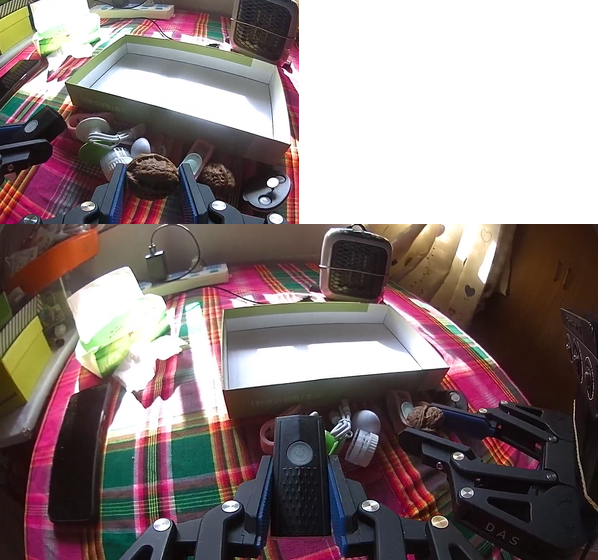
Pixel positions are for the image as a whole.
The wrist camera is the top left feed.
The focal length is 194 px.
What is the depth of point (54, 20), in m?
0.320
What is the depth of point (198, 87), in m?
0.243
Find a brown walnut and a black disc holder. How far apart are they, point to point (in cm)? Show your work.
Brown walnut: pixel (152, 181), depth ≈ 10.2 cm
Black disc holder: pixel (266, 189), depth ≈ 13.0 cm
Difference across the image ≈ 9.7 cm
Depth difference = 13.0 − 10.2 = 2.8 cm
Total distance = √(difference across the image² + depth difference²) = √(9.7² + 2.8²) = 10.1 cm
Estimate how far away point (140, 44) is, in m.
0.293
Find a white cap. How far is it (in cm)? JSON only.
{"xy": [116, 158], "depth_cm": 14.7}
